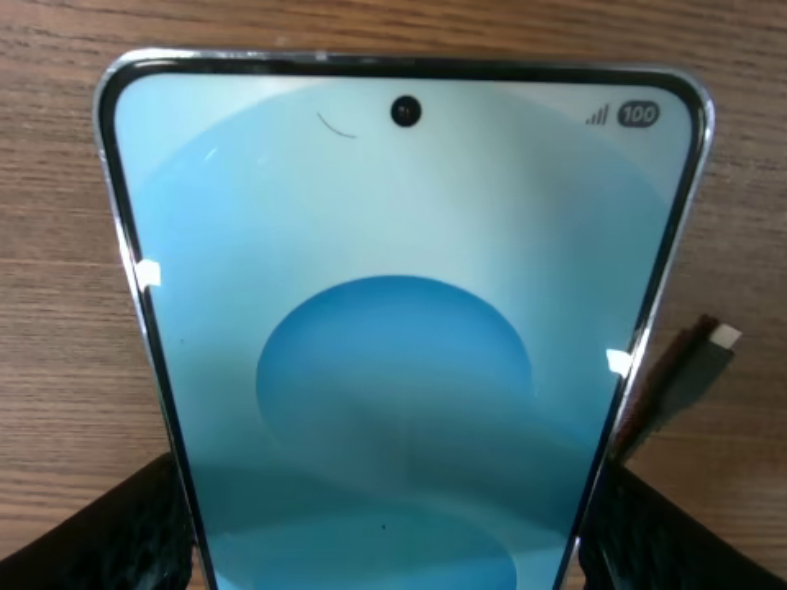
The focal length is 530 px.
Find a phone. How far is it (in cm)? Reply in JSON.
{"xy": [400, 215], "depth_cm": 6.5}
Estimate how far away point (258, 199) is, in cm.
6.4
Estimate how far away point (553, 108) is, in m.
0.059
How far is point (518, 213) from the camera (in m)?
0.065
